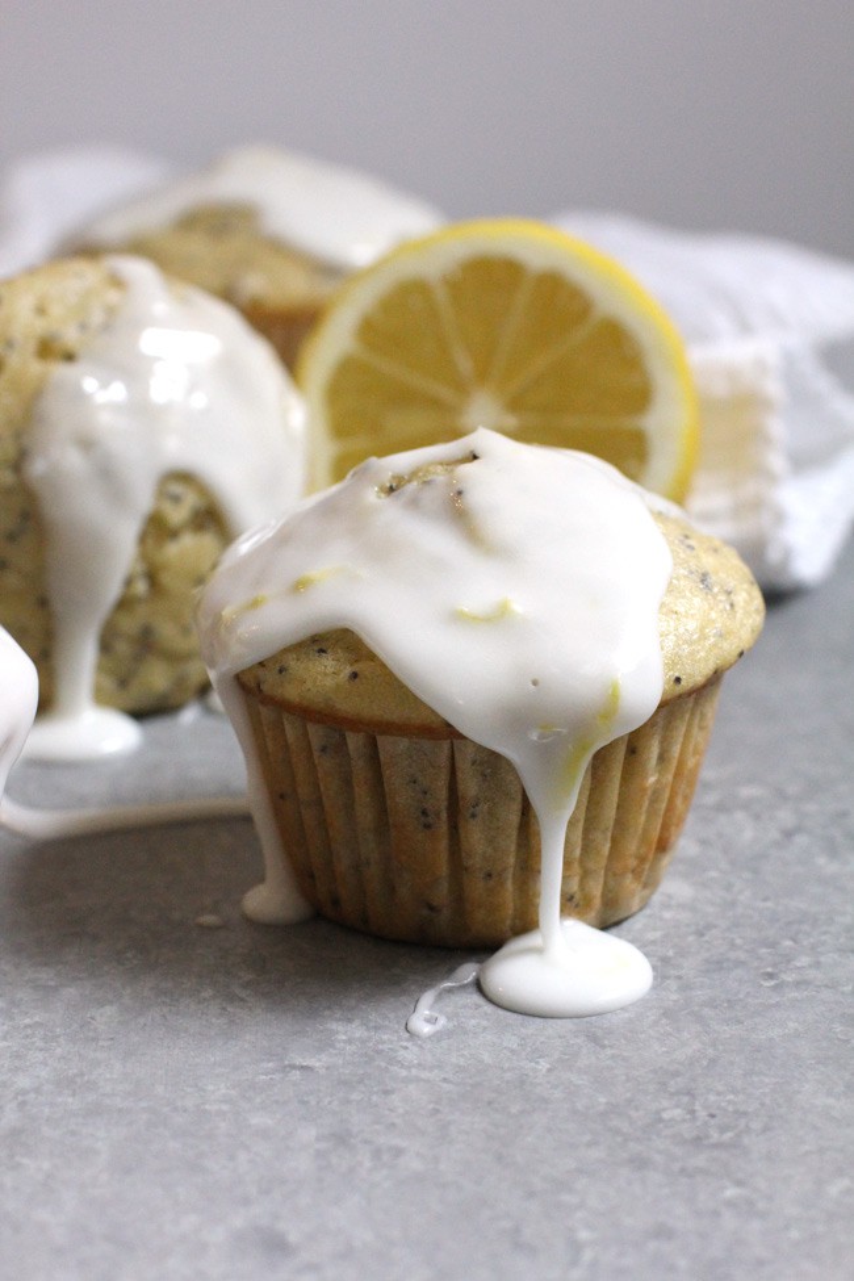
Length of the lemon slice @ [502, 356]?
7 centimetres.
Distance between the lemon slice @ [502, 356] and the muffin @ [460, 664] please
16 centimetres.
Which is the closer of the two, the lemon slice @ [502, 356] or the muffin @ [460, 664]?
The muffin.
From this photo, how wide is the muffin @ [460, 664]?
7 centimetres.
